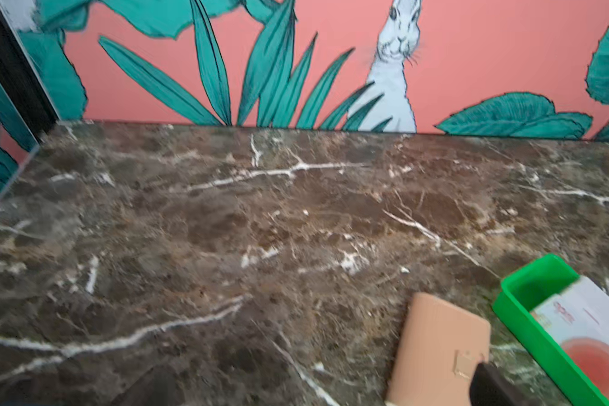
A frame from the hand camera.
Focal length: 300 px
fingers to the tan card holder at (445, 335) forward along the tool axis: 14 centimeters
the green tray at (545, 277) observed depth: 34 centimeters
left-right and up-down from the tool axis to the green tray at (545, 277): right 26 centimeters and down 13 centimeters
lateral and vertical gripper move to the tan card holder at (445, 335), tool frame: right 12 centimeters and down 13 centimeters
